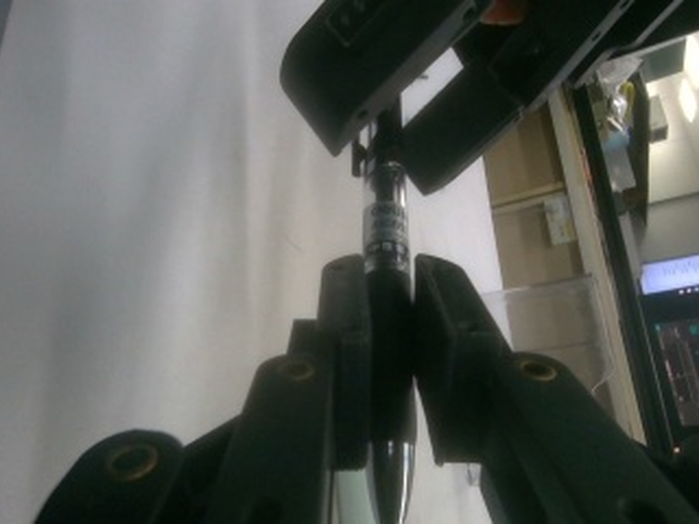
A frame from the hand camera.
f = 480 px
<question>From where this photo was taken, how far away is pixel (147,171)?</question>
<answer>14.2 cm</answer>
<question>Find the real distance, not the image one, between pixel (372,477) and pixel (652,385).</question>
<answer>137.5 cm</answer>
<question>How much farther than pixel (488,361) is pixel (652,385) from the camera?</question>
<answer>112.0 cm</answer>
<question>How far is pixel (153,289) from me, looking through this camera?</question>
<answer>13.5 cm</answer>
<question>How far does pixel (302,313) lie from the point of view of this shot?</question>
<answer>19.5 cm</answer>
<question>Who's farther from the camera here, pixel (372,477) or pixel (643,171)?</question>
<answer>pixel (643,171)</answer>
